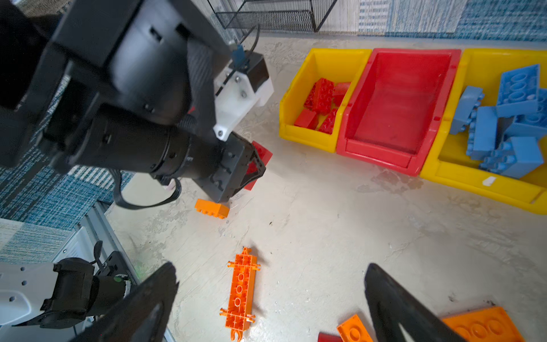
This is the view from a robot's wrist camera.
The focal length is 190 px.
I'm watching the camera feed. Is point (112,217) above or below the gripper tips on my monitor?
above

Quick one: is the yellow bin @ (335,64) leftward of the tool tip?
no

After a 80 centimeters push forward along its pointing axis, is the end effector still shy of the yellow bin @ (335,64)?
no

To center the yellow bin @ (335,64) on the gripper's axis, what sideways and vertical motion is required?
13.0 centimeters to the right, 9.1 centimeters up

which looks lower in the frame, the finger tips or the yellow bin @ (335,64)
the finger tips

